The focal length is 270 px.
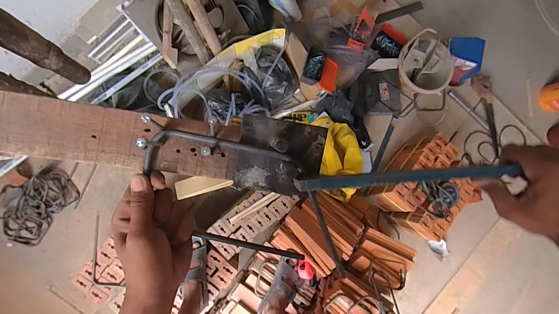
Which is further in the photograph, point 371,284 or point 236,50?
point 236,50

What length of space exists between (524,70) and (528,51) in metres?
0.102

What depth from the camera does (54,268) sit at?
3.561ft

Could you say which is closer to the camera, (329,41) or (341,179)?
(341,179)

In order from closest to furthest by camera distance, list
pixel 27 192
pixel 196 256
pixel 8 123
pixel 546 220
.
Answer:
pixel 8 123 → pixel 546 220 → pixel 196 256 → pixel 27 192

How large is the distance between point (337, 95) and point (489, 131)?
84.9 centimetres

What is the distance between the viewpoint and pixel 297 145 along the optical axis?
0.951 feet

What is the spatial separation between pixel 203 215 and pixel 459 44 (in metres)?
1.399

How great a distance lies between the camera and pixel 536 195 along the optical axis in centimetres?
28.3

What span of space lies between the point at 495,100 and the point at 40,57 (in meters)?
1.771

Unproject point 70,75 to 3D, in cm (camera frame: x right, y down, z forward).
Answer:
(-35.0, -13.7, 45.1)

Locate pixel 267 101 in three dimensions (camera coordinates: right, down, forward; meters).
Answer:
(-0.047, -0.225, 1.084)

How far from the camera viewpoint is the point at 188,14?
32.95 inches

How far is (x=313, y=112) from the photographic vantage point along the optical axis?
1.248m

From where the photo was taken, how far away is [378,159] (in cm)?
130.6

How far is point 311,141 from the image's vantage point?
0.293m

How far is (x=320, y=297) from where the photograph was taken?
1024mm

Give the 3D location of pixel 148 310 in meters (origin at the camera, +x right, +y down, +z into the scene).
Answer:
(-0.127, 0.149, 0.262)

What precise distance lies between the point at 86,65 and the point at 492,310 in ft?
7.176

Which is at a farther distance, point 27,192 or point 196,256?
point 27,192

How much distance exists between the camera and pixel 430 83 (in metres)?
1.285

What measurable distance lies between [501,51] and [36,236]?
7.875 ft

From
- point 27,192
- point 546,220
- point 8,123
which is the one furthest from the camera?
point 27,192
